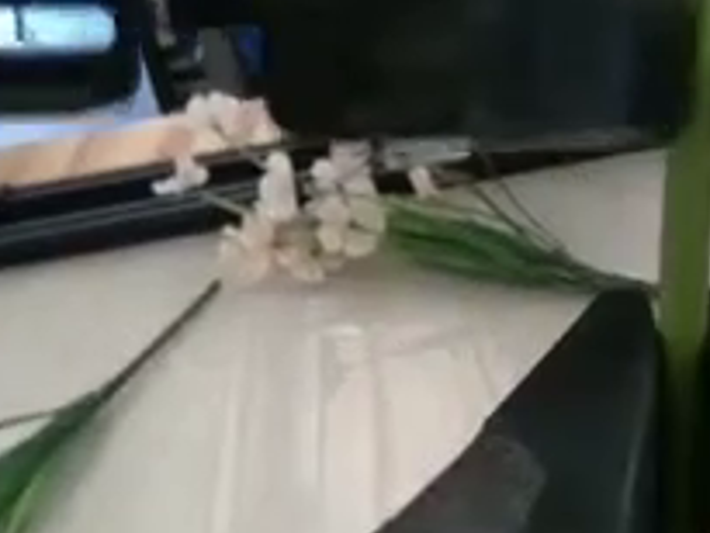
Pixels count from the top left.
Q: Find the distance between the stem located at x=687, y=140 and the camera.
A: 0.095 m
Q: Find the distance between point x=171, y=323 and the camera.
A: 0.613 m
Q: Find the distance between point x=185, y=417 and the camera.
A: 0.545 m
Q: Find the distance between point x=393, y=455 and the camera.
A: 0.488 m
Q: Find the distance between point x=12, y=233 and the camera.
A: 0.704 m
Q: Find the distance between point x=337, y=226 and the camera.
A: 0.616 m
